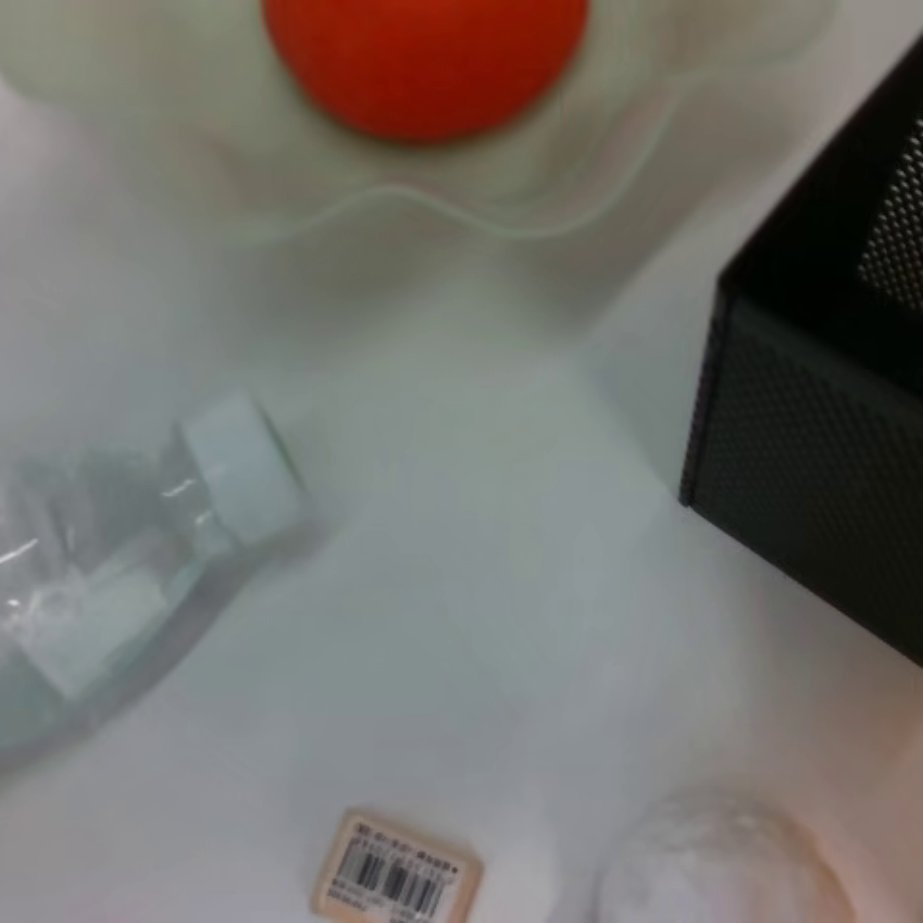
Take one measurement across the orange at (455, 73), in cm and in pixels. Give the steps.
Real size ≈ 7.0 cm
Edge pixels: (291, 73), (558, 73)
Apparent size = 558 − 291 = 267 px
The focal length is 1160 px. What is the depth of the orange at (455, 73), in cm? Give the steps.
Distance = focal length × real size ÷ apparent size = 1160 × 7.0 ÷ 267 = 30.4 cm
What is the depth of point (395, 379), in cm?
29.9
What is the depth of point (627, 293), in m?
0.299
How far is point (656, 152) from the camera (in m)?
0.313
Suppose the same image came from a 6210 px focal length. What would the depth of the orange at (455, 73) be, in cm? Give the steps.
Distance = focal length × real size ÷ apparent size = 6210 × 7.0 ÷ 267 = 162.8 cm
